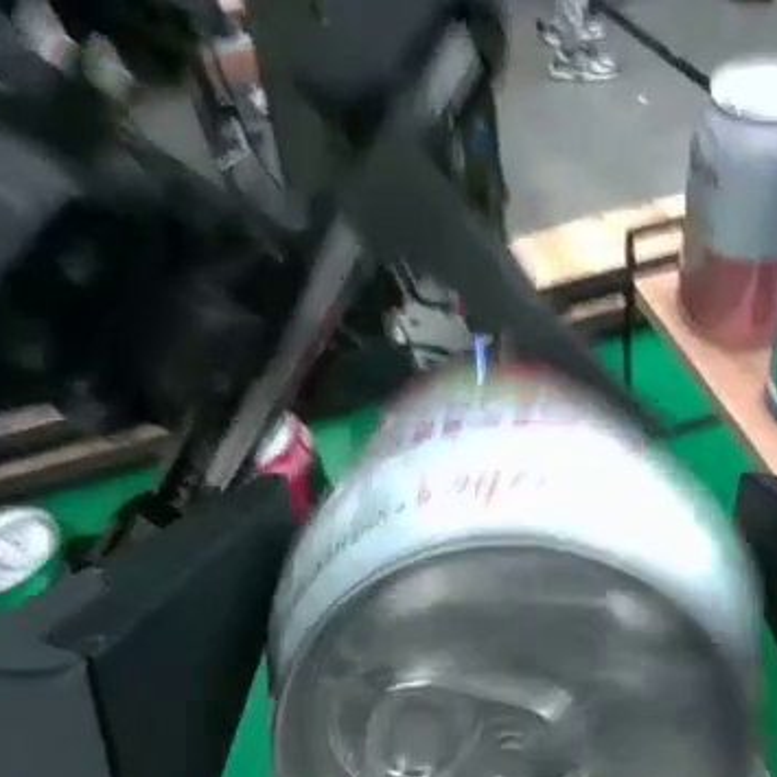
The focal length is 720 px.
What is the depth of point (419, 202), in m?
0.141
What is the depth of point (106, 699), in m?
0.061
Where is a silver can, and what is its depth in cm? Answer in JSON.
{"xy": [513, 646], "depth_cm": 7.3}
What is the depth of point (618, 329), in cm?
60.0
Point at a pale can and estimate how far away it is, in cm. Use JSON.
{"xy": [756, 143], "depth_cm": 29.1}
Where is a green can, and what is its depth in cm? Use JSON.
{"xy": [1, 559], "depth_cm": 36.3}
